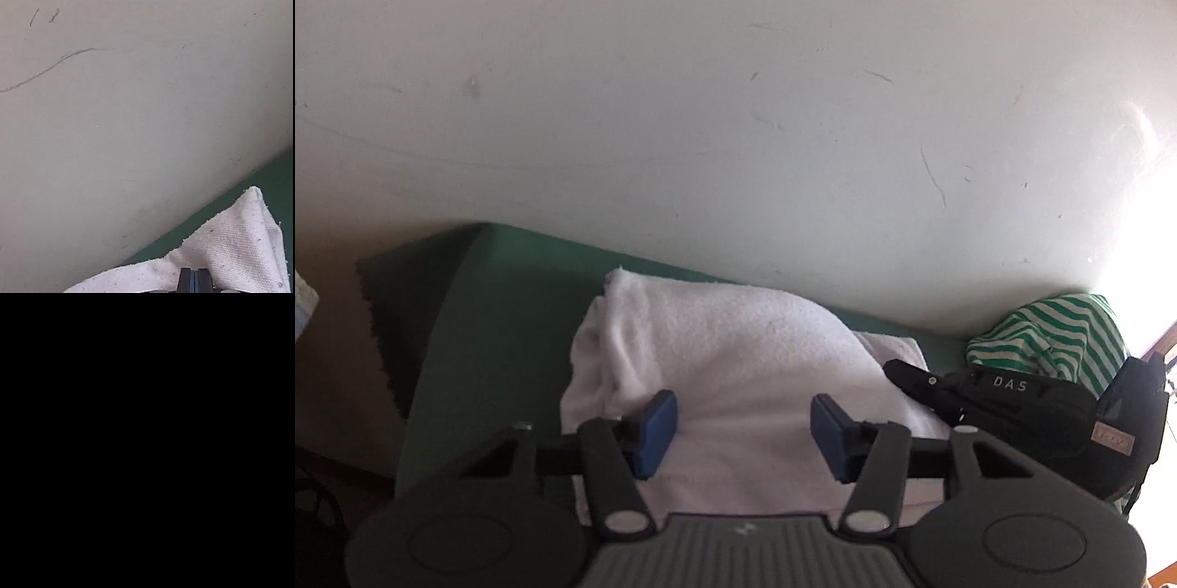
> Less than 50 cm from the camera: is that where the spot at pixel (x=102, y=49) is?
Yes.
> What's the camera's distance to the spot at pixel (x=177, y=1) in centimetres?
20 cm.
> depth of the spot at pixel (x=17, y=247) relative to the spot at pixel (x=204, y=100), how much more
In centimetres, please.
10 cm.
